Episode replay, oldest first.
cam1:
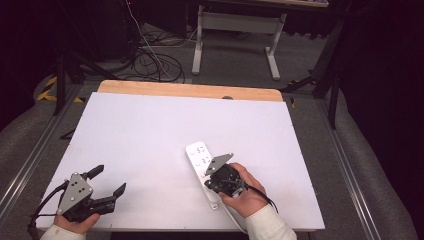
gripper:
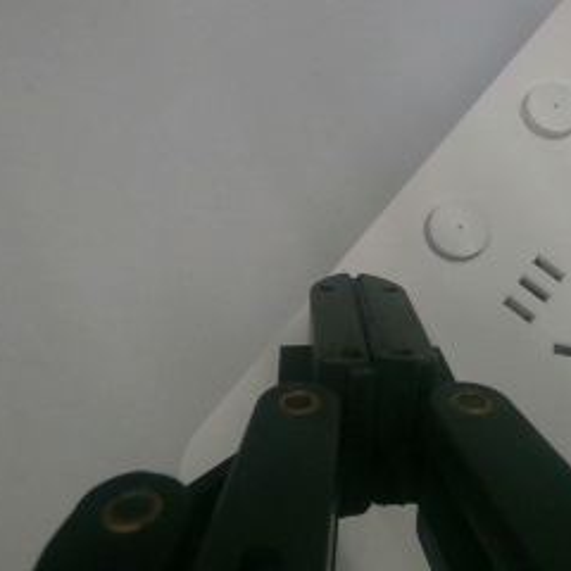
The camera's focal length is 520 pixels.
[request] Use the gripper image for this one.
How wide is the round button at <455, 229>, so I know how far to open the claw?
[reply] 1.5cm.
